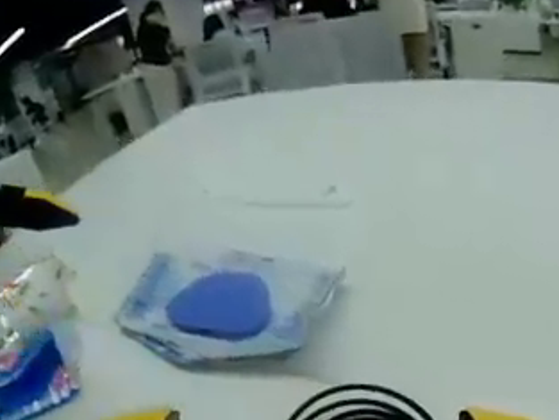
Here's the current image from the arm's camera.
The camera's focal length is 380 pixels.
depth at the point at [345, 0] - 298cm.
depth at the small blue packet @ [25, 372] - 30cm.
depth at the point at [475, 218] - 36cm.
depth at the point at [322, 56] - 117cm.
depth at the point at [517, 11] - 243cm.
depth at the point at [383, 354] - 26cm.
